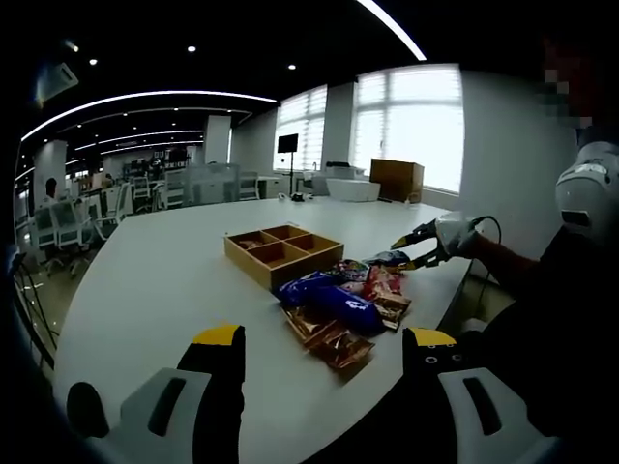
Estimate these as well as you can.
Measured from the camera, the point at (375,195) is 160 cm away.
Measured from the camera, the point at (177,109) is 329 cm away.
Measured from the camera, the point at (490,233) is 166 cm away.
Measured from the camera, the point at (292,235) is 57 cm away.
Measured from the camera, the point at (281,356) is 21 cm away.
